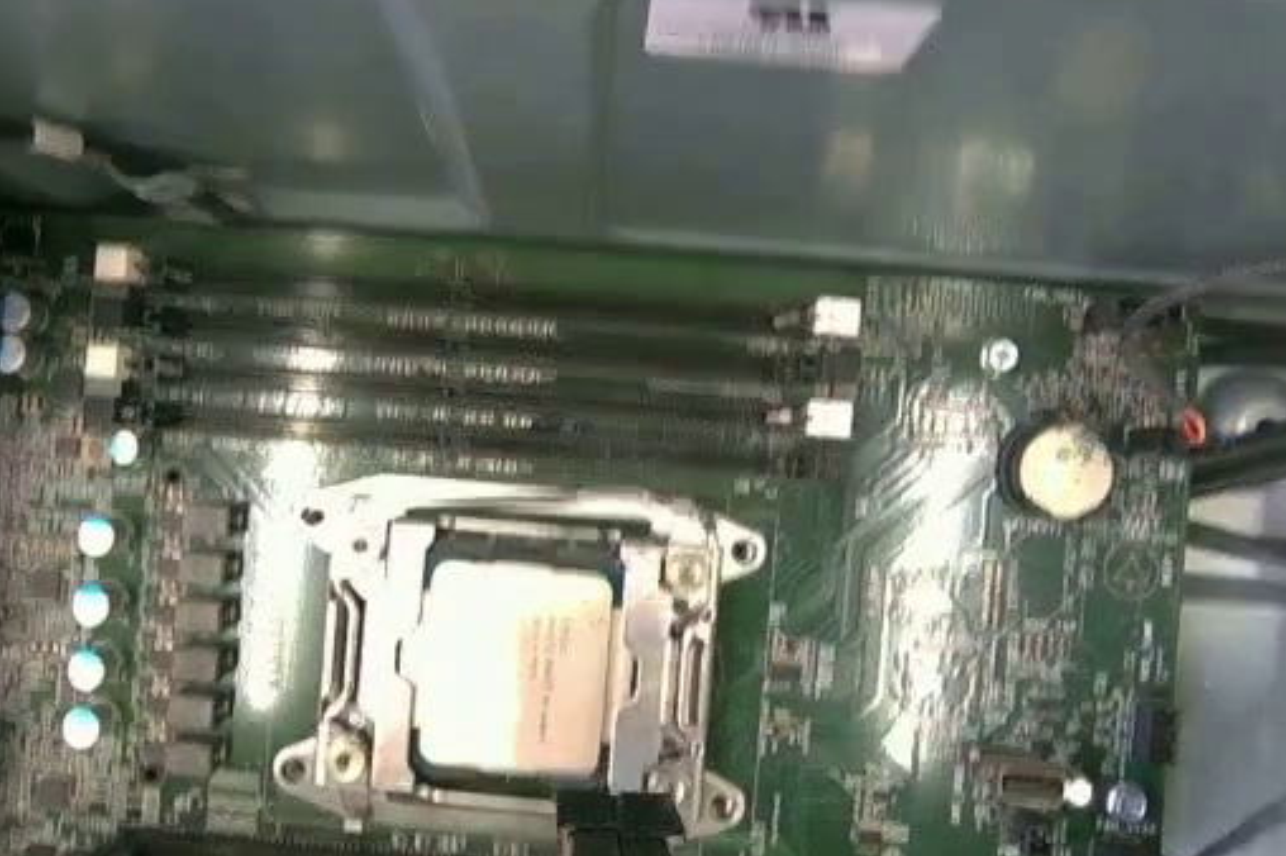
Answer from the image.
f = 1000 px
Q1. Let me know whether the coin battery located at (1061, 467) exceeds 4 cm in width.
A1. no

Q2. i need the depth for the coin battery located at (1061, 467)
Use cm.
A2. 21.3 cm

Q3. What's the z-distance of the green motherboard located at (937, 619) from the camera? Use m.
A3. 0.219 m

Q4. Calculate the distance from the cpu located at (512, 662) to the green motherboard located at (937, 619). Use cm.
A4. 9.4 cm

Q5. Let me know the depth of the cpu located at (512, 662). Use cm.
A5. 21.3 cm

